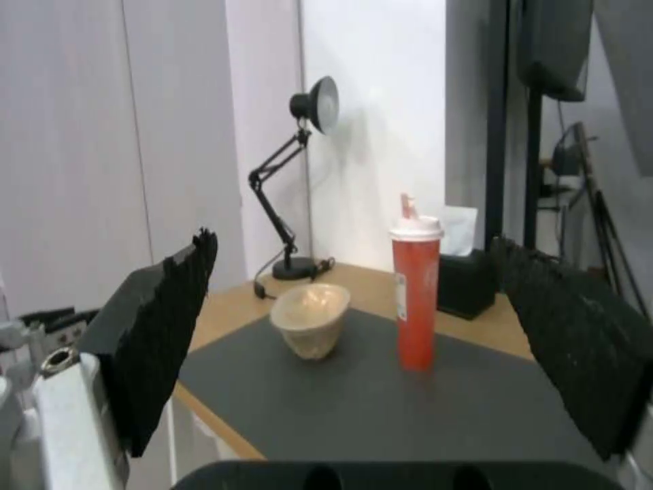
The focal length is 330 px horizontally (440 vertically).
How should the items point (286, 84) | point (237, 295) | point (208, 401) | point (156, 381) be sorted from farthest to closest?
point (286, 84) > point (237, 295) > point (208, 401) > point (156, 381)

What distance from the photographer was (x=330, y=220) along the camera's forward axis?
47.54 inches

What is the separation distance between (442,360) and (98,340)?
1.908 feet

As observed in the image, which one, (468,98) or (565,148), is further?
(565,148)

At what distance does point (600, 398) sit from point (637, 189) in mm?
2965

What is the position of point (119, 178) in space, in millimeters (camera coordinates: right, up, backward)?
(-721, 172, -1138)

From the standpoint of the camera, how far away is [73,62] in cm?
102.9

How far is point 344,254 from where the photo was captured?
3.871 feet

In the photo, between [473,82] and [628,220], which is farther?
[628,220]

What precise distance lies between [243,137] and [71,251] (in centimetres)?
70.2

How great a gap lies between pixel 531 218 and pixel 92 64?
5.444 ft

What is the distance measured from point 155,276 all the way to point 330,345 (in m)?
0.53

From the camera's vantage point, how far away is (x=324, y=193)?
121.2cm

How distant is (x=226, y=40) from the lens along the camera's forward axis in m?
1.41

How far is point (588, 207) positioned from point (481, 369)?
2400 millimetres

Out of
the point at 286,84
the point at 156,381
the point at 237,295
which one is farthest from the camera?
the point at 286,84

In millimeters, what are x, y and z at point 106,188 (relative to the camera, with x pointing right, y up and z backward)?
(-749, 144, -1111)

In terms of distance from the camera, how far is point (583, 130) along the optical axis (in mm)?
2290

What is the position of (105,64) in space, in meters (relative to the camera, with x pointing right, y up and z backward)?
(-0.739, 0.451, -1.091)

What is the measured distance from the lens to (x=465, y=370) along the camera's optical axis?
0.54 metres

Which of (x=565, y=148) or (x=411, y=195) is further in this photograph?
(x=565, y=148)

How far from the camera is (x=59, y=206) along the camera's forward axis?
1.02 meters

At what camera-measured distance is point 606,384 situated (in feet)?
0.25
